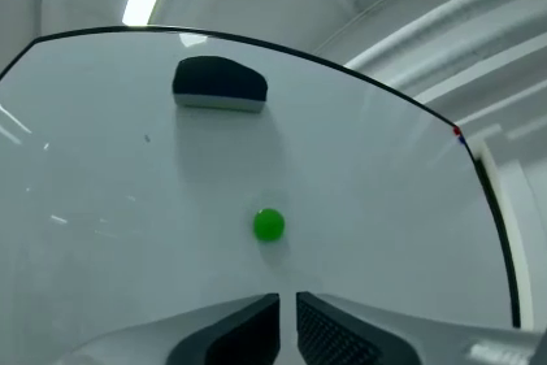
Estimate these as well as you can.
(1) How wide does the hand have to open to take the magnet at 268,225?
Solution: 3.0 cm.
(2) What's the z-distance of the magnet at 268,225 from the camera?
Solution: 17.6 cm.
